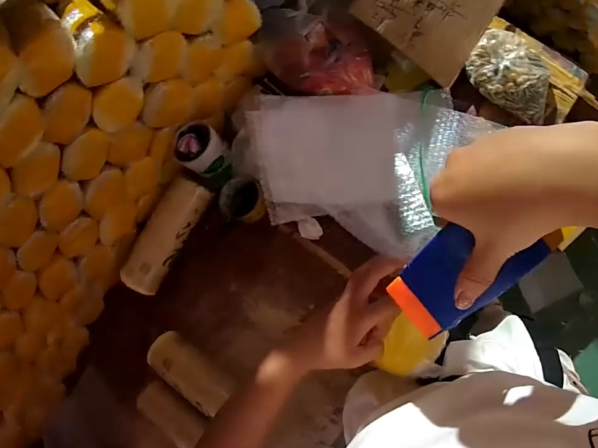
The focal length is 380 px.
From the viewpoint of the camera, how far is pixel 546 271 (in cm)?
112.1

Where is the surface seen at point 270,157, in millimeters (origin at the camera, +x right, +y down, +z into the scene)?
(-48, -109, 617)

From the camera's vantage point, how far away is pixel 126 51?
46.3 cm

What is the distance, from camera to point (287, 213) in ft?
2.02

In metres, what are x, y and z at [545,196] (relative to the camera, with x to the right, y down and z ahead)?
(0.103, -0.014, 0.137)

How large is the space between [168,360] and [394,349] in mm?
460

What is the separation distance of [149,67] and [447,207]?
500mm

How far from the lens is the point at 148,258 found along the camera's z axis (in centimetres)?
70.4

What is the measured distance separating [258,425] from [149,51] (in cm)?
51.4

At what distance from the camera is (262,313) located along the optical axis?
2.243 feet

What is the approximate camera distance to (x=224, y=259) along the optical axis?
0.72 metres

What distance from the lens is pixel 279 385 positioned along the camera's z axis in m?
0.35

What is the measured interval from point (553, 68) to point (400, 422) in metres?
0.71

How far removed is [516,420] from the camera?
240 mm

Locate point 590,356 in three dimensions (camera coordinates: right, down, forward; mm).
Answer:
(1045, 466, 1013)

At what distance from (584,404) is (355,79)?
603 mm

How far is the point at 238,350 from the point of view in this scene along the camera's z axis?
686mm
